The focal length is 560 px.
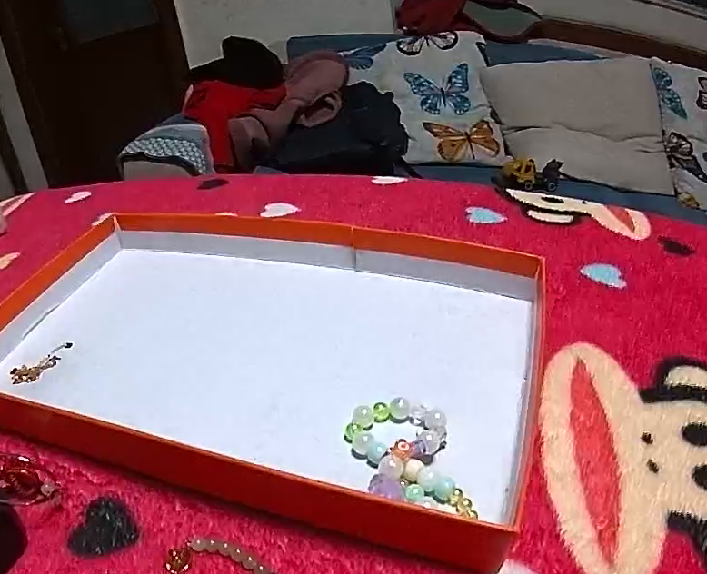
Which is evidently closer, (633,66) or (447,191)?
(447,191)

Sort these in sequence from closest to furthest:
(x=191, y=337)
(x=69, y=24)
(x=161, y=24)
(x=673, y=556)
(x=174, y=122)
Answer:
(x=673, y=556) < (x=191, y=337) < (x=174, y=122) < (x=161, y=24) < (x=69, y=24)

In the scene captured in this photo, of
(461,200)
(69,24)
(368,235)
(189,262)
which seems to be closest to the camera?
(368,235)

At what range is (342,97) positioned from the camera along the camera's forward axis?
1.596m

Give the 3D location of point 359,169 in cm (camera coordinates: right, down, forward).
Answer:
(2.5, -31.2, 146.4)

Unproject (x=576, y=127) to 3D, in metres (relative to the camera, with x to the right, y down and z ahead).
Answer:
(0.708, -0.533, 1.623)

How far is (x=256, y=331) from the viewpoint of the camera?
30.2 cm

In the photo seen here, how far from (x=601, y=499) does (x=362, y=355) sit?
0.445 ft

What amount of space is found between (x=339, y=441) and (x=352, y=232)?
0.498 feet

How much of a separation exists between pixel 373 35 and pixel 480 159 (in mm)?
591

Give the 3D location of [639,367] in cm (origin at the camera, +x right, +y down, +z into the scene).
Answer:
(15.6, 3.2, 27.4)

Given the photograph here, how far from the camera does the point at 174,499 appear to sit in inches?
8.15

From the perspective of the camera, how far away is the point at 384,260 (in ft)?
1.133

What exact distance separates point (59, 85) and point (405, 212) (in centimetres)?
251.4

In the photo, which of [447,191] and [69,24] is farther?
[69,24]

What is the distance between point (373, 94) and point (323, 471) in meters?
1.523

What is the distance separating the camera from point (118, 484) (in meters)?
0.212

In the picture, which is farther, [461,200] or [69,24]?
[69,24]

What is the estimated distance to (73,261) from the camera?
1.157ft

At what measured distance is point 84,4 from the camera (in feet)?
7.064

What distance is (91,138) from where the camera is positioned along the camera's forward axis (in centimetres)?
247.4

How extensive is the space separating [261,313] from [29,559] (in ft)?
0.605

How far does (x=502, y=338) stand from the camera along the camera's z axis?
0.970 feet
